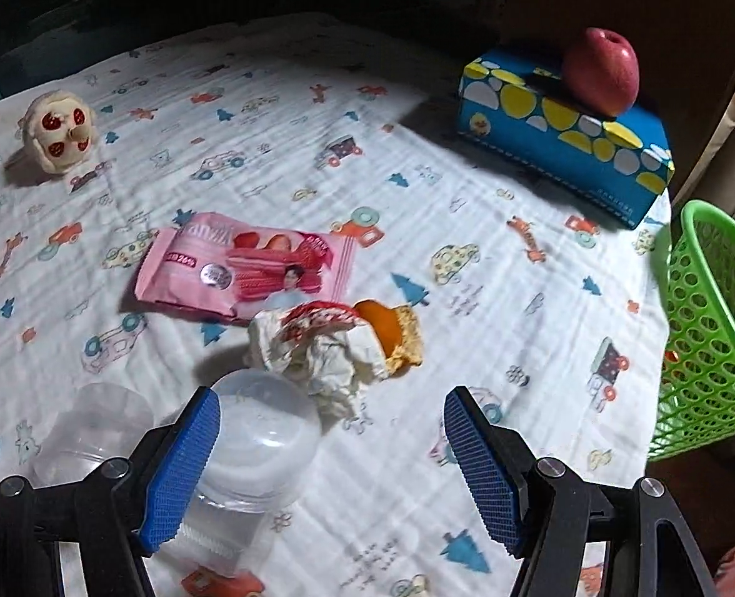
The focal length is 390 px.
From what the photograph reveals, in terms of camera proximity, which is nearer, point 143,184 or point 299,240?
point 299,240

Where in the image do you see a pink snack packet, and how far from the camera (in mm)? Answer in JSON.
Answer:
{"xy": [246, 265], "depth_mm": 231}

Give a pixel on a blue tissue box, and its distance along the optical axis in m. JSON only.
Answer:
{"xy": [562, 144], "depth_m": 0.304}

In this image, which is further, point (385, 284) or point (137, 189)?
point (137, 189)

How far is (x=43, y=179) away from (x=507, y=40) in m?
0.573

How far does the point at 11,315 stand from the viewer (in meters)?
0.193

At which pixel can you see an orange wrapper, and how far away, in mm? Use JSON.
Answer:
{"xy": [396, 334], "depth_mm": 204}

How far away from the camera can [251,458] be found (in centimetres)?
15.1

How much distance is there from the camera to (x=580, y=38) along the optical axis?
0.818 ft

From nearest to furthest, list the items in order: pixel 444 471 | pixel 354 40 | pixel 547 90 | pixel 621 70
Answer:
pixel 444 471 → pixel 621 70 → pixel 547 90 → pixel 354 40

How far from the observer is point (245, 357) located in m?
0.209

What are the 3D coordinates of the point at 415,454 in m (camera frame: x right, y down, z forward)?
(0.027, 0.081, 0.189)

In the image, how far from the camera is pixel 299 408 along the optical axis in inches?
6.43

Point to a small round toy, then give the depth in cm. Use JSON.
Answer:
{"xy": [57, 140], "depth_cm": 24.7}

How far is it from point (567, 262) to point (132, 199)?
1.184ft

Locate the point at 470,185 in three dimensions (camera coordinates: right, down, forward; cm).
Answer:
(9.3, -10.0, 32.5)

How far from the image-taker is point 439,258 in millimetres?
270

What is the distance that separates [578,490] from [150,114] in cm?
48.0

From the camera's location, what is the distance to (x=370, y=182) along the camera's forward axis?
0.310 m

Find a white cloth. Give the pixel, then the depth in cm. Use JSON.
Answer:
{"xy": [455, 219], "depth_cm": 29.6}

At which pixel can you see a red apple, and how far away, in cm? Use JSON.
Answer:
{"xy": [600, 70], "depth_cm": 24.3}

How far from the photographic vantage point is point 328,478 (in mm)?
177

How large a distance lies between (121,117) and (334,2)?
523 millimetres
